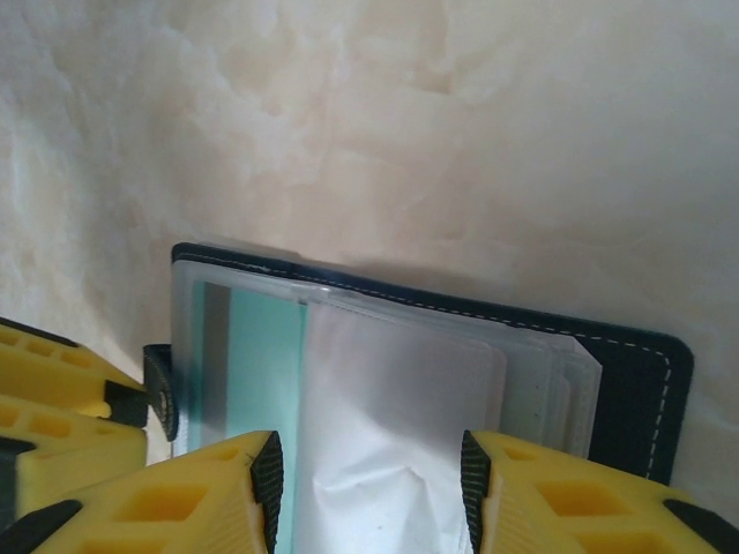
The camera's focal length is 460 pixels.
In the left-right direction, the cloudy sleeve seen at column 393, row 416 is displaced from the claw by 5 millimeters right.
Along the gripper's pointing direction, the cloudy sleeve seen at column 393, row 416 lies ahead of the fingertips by 14 millimeters.
